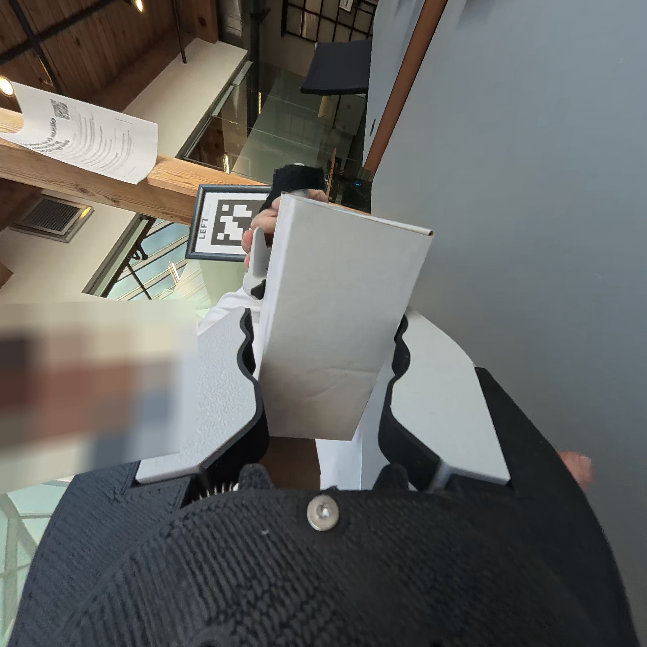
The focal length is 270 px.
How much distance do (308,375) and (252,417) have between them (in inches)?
1.81

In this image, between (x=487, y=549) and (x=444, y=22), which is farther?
(x=444, y=22)

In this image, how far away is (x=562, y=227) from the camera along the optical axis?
0.14 meters

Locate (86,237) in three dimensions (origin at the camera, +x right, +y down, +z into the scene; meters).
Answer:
(-1.988, -0.724, 2.273)

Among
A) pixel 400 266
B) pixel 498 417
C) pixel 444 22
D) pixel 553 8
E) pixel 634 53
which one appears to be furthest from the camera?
pixel 444 22

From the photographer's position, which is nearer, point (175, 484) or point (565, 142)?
point (175, 484)

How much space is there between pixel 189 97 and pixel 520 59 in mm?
4669

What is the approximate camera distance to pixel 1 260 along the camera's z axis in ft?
6.68

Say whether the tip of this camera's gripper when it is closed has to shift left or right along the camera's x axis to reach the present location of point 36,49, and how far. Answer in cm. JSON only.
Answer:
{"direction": "left", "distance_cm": 201.5}

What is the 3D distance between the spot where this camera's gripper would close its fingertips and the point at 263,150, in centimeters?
419.7

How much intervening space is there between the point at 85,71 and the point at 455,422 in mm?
4612

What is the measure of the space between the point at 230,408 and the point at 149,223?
128.79 inches

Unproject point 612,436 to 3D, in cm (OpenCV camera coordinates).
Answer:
(11.2, 4.4, 10.6)

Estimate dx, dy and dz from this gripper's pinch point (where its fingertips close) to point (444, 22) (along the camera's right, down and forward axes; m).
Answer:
(0.174, -0.428, 0.248)

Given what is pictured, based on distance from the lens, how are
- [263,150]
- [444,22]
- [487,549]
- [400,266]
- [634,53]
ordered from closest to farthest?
[487,549], [400,266], [634,53], [444,22], [263,150]

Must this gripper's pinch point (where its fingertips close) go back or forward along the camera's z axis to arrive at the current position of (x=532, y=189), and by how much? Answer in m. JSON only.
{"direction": "forward", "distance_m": 0.026}

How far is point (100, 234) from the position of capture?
2.32 meters

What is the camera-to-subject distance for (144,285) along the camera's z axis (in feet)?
11.51

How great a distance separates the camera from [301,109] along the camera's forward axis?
4.30 m

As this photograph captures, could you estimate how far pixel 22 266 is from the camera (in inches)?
80.65

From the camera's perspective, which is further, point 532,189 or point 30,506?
point 30,506

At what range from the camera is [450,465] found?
0.06 m

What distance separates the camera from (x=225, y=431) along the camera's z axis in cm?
6.8

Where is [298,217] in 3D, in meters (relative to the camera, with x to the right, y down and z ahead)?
(-0.008, -0.035, 0.088)

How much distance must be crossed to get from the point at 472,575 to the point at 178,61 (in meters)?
5.66

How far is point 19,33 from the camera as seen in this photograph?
2224 millimetres

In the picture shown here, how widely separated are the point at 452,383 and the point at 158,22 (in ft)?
19.64
